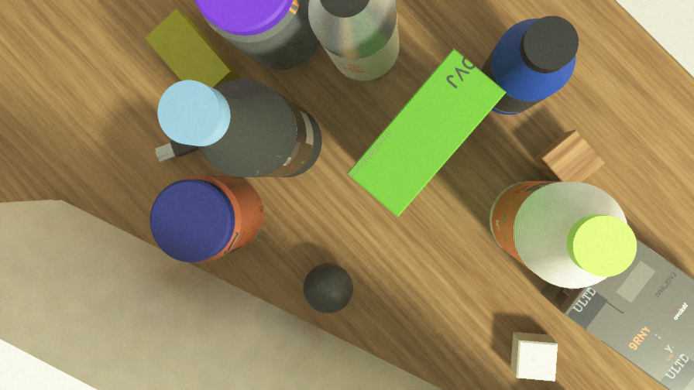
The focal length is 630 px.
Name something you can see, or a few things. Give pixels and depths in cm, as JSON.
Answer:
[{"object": "ball", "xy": [328, 288], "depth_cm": 48.4}, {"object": "bottle", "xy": [563, 231], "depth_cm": 33.3}, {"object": "box", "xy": [426, 132], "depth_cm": 33.8}, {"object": "block", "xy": [569, 159], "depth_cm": 46.9}]

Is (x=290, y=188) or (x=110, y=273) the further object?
(x=290, y=188)

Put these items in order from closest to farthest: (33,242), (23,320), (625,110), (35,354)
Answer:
1. (35,354)
2. (23,320)
3. (33,242)
4. (625,110)

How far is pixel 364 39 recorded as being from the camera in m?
0.383

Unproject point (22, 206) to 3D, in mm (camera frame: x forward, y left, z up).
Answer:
(482, 248, -9)

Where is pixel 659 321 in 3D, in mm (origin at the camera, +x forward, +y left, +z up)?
(421, -209, -85)

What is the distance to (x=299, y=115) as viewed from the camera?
0.429 m

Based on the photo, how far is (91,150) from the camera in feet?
1.776

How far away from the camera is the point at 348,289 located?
49.2cm

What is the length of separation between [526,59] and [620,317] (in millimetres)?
191

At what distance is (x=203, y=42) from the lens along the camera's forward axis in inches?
19.64

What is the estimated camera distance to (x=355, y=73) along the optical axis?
1.532ft

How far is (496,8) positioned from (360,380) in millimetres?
307

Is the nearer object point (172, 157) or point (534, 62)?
point (534, 62)

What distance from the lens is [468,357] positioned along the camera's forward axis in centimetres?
51.3

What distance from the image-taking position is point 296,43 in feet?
1.496

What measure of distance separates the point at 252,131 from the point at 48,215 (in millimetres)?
233

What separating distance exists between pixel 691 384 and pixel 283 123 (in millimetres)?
320
